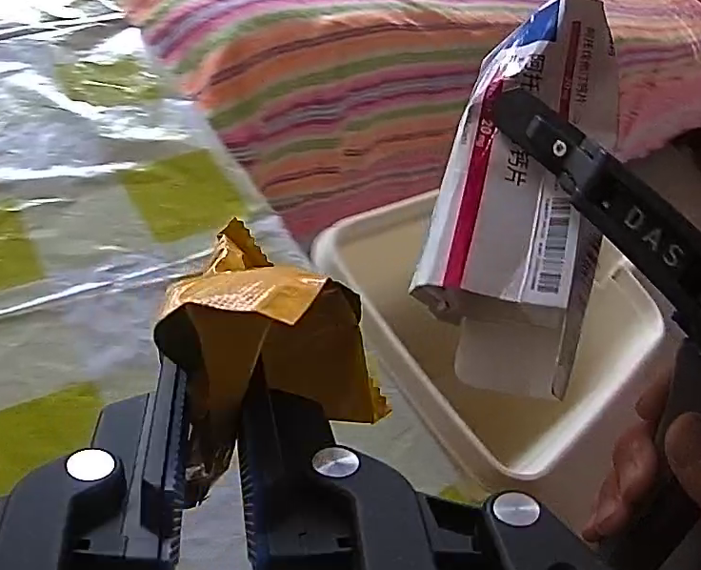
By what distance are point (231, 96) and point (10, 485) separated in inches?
13.04

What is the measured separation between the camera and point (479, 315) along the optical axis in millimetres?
227

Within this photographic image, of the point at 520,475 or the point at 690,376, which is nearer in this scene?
the point at 690,376

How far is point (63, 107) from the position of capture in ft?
1.007

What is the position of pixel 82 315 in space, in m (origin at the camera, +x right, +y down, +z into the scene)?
(-0.113, 0.015, 0.232)

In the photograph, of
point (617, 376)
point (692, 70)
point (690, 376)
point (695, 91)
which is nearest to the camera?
point (690, 376)

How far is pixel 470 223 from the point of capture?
21.8 cm

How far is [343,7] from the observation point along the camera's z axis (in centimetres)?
50.6

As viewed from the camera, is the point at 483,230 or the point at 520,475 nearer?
the point at 483,230

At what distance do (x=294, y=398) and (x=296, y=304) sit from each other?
0.017 m

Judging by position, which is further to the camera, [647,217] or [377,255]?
[377,255]

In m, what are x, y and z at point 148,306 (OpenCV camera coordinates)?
(-0.089, 0.011, 0.248)

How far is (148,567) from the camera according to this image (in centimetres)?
6.7

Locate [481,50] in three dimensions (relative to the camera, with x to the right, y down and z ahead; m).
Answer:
(0.162, -0.262, 0.630)

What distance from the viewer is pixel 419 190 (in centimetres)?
71.2

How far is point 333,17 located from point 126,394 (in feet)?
1.303

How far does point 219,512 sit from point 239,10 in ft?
1.325

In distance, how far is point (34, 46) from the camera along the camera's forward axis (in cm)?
33.4

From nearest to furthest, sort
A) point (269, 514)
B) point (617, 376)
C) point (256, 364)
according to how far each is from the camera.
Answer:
point (269, 514), point (256, 364), point (617, 376)

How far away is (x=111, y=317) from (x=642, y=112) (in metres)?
1.258

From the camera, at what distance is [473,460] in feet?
0.829

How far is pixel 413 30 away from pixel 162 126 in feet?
1.066

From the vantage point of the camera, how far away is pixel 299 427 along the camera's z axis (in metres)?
0.095
